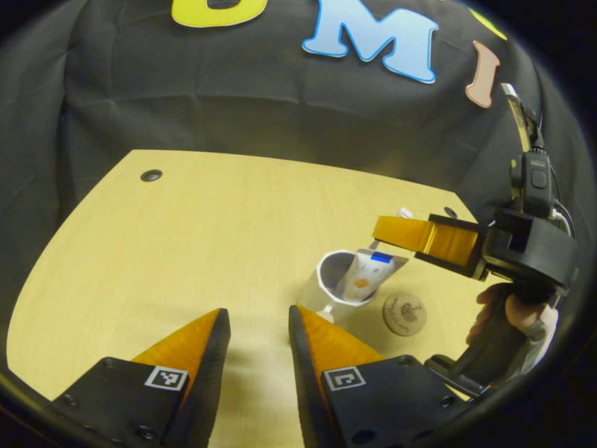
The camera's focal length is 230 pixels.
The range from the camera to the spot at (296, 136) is 63.2 centimetres.
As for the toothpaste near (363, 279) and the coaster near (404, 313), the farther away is the coaster.
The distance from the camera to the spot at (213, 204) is 42.3 centimetres.
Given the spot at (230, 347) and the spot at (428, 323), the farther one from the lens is the spot at (428, 323).
